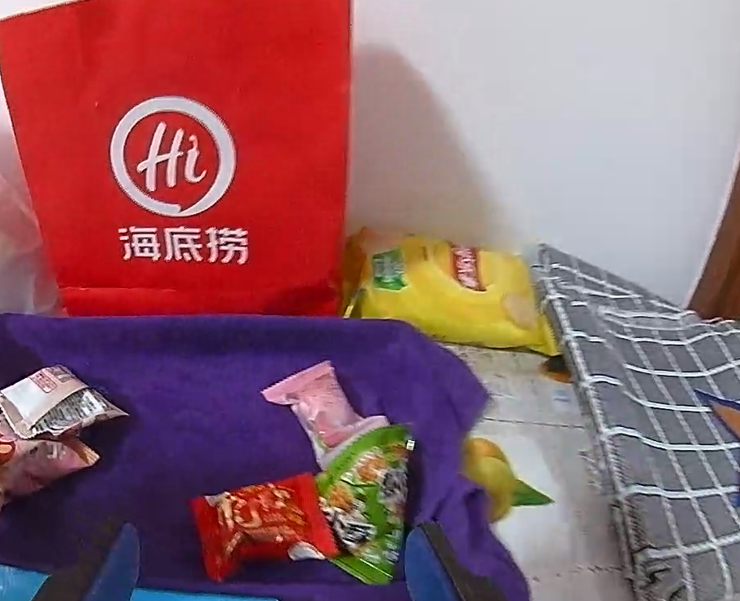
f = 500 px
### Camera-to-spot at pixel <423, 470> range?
about 0.270 m

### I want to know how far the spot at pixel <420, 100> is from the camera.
about 0.422 m

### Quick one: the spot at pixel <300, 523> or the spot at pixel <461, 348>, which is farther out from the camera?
the spot at pixel <461, 348>

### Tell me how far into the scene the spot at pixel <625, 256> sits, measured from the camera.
about 0.520 m

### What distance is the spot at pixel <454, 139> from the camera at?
about 0.443 m

